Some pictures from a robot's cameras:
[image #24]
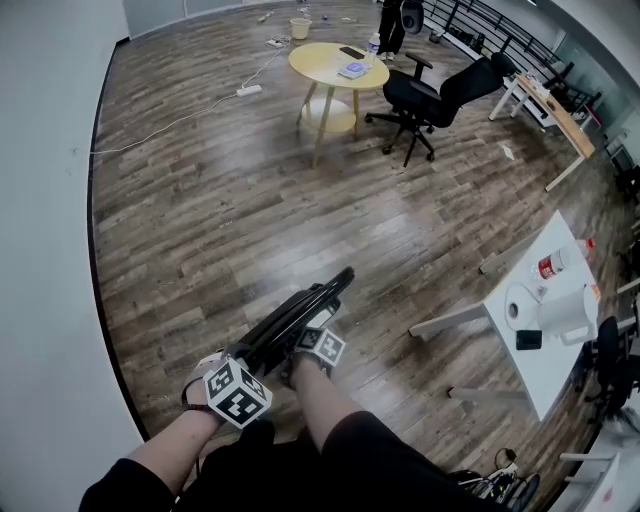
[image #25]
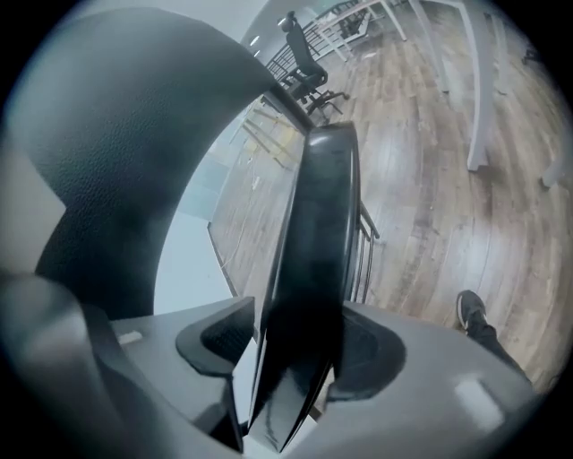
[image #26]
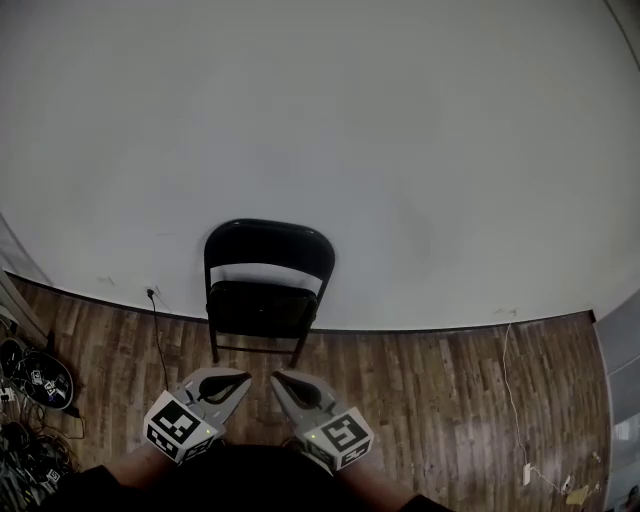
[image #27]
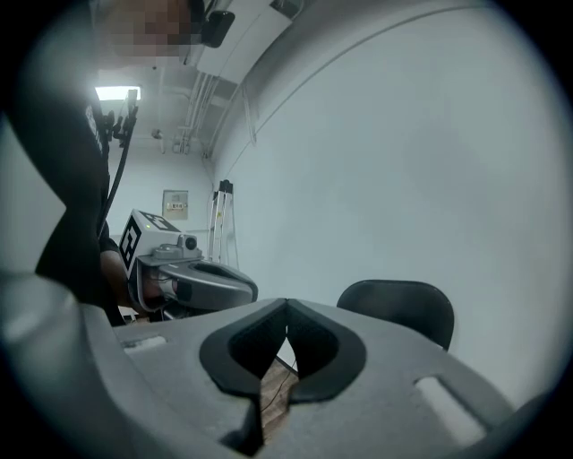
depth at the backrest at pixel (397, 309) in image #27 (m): 0.35
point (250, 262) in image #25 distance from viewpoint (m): 1.57
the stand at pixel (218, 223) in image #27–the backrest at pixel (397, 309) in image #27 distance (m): 1.59
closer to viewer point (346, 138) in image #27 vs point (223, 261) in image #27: point (346, 138) in image #27
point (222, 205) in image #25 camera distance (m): 3.71
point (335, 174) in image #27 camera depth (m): 0.56
